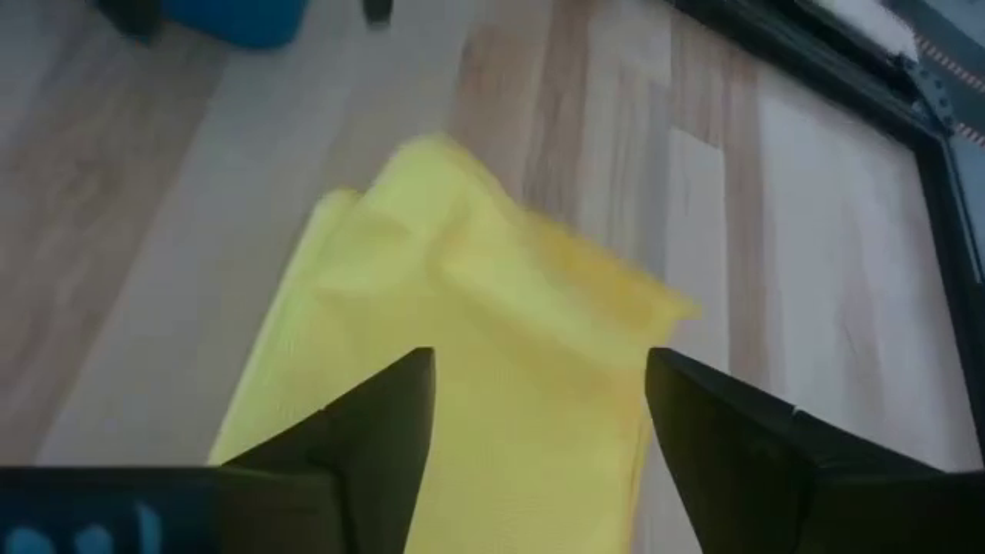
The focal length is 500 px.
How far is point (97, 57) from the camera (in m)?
0.175
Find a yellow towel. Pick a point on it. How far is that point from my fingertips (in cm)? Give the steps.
Where the fingertips would meet: pixel (542, 365), depth ≈ 10.9 cm
Yellow towel: pixel (436, 268), depth ≈ 20.2 cm
Ahead = object depth − fingertip depth = 20.2 − 10.9 = 9.3 cm
Right of the fingertips ≈ -3.4 cm
Down from the fingertips ≈ -2.3 cm
Distance = √(ahead² + right² + down²) = √(9.3² + (-3.4)² + (-2.3)²) = 10.2 cm
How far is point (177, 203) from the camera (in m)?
0.172
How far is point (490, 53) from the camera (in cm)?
25.6
